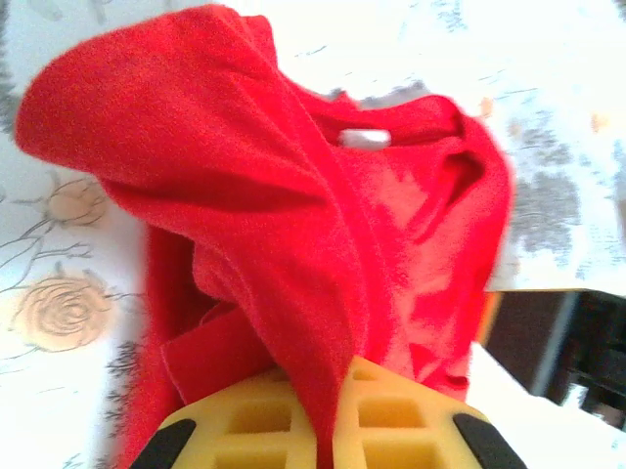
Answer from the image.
Q: Which of the red cloth @ x=245, y=167 or the white neck label @ x=364, y=138 is the shorter distance from the camera?
A: The red cloth
Q: Measure the straight-line distance from the white neck label @ x=364, y=138 to the point at x=528, y=59.
A: 24.9 cm
Q: Compare the depth of the point at x=605, y=24 and the point at x=230, y=173; which is closer to the camera?
A: The point at x=230, y=173
Q: Need depth of the point at x=405, y=45 from the camera.
A: 24.4 cm
